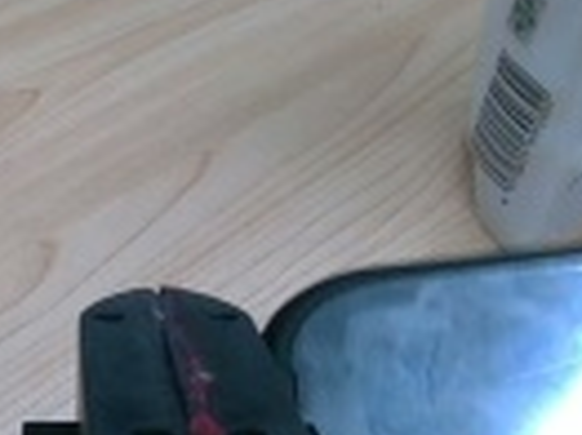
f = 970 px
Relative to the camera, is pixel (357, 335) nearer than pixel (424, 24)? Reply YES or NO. YES
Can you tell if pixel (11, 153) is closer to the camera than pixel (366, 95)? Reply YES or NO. YES
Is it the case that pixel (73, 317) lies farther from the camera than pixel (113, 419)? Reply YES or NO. YES
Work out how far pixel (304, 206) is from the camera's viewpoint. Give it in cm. 29.5
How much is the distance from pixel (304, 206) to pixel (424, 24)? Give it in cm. 12.6
